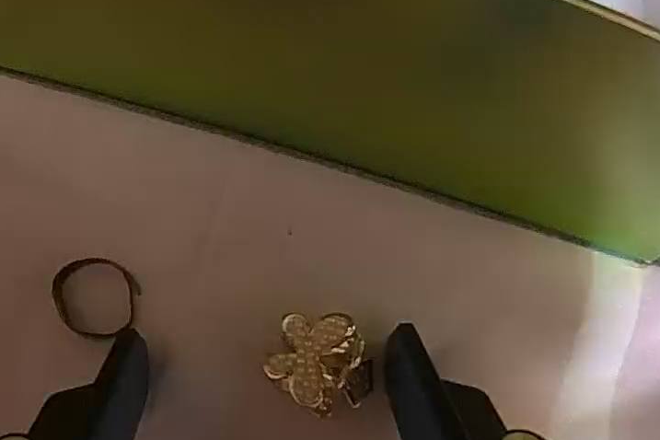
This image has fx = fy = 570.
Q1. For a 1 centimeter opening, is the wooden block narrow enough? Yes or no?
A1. wooden block not visible

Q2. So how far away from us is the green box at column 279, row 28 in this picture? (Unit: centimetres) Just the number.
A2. 10

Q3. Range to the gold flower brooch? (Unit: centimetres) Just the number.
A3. 11

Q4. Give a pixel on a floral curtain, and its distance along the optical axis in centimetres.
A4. not found

